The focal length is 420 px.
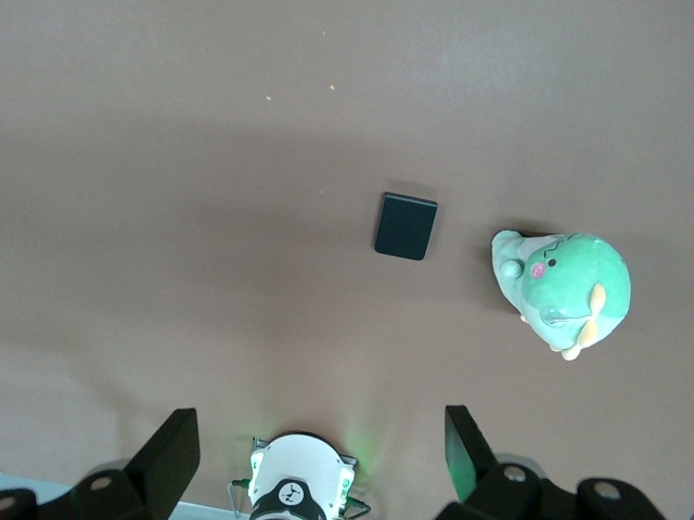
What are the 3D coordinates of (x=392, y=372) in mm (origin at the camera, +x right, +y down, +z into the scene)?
(68, 176, 668)

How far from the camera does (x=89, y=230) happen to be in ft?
2.06

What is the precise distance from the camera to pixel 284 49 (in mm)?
511

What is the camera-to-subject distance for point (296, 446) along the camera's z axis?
2.350ft

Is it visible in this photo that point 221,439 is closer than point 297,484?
No

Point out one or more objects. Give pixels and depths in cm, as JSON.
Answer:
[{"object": "phone", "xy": [407, 226], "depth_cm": 56.8}]

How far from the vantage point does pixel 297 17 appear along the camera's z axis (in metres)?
0.50

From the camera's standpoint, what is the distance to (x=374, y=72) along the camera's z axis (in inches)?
20.08

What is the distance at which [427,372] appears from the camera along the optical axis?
661mm

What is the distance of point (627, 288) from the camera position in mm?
409

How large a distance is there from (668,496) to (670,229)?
485 millimetres

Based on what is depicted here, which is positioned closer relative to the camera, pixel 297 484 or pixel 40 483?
pixel 297 484

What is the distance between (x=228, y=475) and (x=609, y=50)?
89.5 centimetres

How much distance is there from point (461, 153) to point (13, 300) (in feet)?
2.46

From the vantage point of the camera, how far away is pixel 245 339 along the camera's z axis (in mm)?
672

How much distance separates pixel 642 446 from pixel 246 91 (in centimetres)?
80.9

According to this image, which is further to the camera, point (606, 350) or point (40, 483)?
point (40, 483)

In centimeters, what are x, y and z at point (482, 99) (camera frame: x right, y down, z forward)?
(16.2, -19.9, 50.9)
